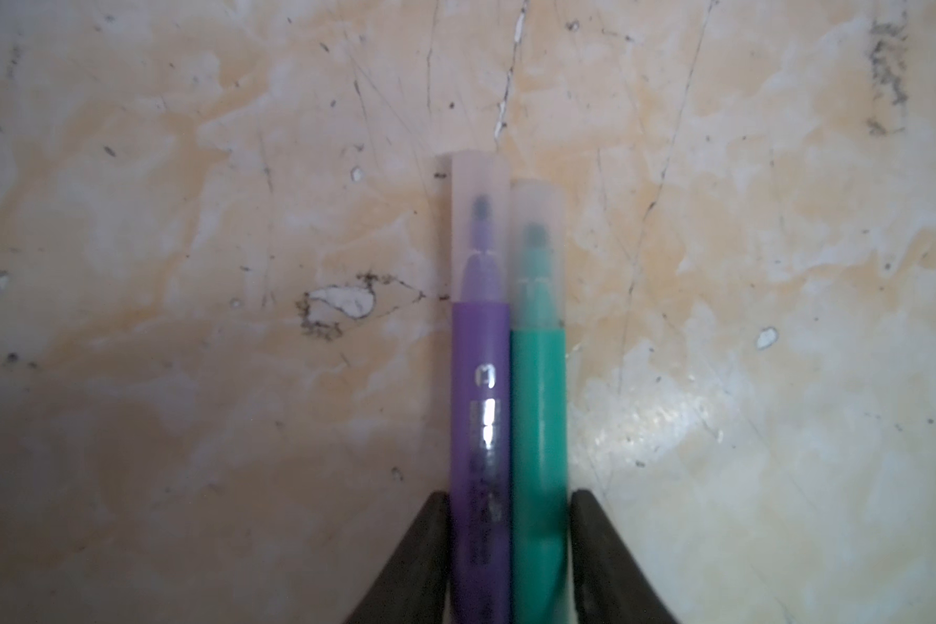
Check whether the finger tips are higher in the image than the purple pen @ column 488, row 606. Yes.
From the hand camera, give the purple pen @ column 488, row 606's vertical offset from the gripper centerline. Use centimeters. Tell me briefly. Jog 0.7 cm down.
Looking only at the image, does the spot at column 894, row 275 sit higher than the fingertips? Yes.
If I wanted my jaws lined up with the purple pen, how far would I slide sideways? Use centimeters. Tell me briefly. Approximately 0.5 cm left.
